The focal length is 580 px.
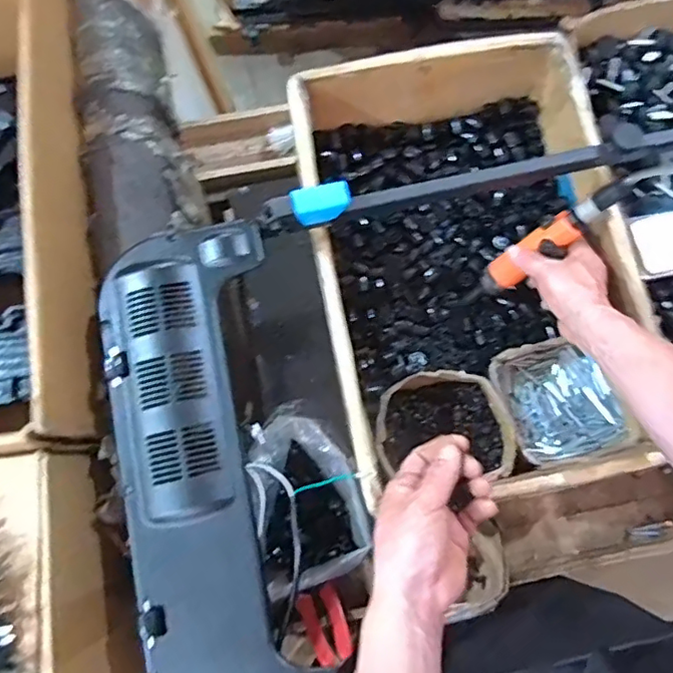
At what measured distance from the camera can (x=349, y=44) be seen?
1582 millimetres

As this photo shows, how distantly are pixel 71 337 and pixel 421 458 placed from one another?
0.38 metres

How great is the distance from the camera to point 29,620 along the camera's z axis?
1.759ft

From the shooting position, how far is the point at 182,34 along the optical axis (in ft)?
3.92

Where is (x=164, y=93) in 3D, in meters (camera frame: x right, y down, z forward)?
(-0.206, -0.295, 0.710)

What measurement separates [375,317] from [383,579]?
0.39 m

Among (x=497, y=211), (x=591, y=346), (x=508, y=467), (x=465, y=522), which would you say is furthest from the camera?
(x=497, y=211)

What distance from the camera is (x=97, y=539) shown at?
626 mm

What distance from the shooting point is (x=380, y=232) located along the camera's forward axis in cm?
77.7

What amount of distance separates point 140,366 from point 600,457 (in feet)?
1.68

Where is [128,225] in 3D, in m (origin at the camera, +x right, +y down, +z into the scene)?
(-0.226, -0.123, 0.650)

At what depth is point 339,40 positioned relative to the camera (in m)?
1.59

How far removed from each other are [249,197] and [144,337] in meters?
0.35

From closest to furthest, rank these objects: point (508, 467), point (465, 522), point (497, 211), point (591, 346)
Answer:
point (465, 522)
point (591, 346)
point (508, 467)
point (497, 211)

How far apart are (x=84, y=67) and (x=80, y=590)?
22.75 inches

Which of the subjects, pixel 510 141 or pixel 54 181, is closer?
pixel 54 181

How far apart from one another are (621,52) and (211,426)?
0.73 meters

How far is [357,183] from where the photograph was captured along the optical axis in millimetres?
795

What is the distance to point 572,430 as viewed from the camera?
0.72m

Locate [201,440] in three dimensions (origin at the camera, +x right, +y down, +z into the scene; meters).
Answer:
(-0.126, 0.097, 0.557)

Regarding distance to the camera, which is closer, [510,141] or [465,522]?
[465,522]

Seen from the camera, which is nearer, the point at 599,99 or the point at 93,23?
the point at 93,23

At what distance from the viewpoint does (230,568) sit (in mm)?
543
